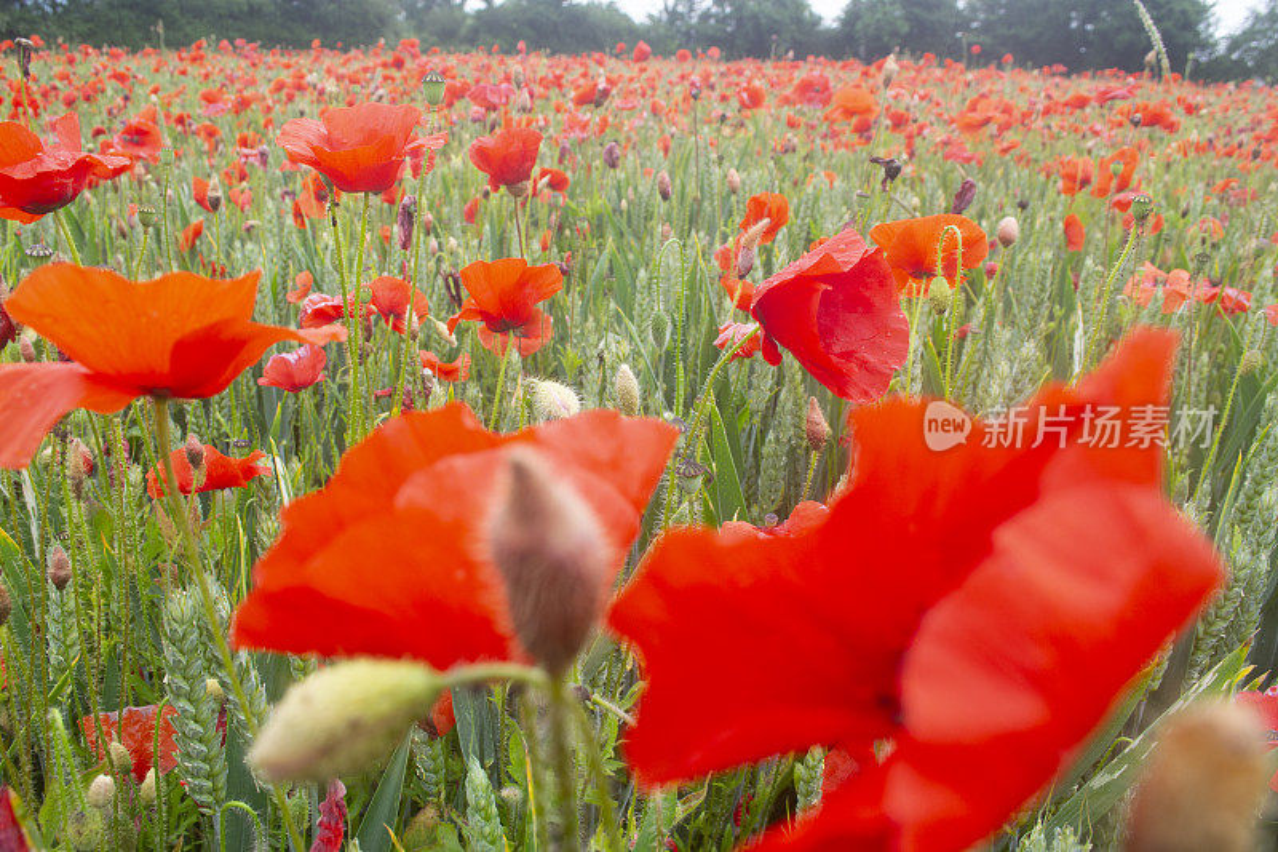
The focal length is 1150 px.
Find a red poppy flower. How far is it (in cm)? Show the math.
Position in the image: (432, 536)
Endpoints: (234, 629), (671, 427)
Apparent span = √((671 − 234)² + (629 − 427)²) = 481 px
True span ≈ 6.8 cm
Depth = focal length × true span ÷ apparent span = 1150 × 6.8 ÷ 481 = 16.3 cm
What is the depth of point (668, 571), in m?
0.157
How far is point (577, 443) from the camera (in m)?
0.164
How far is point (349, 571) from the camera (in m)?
0.156
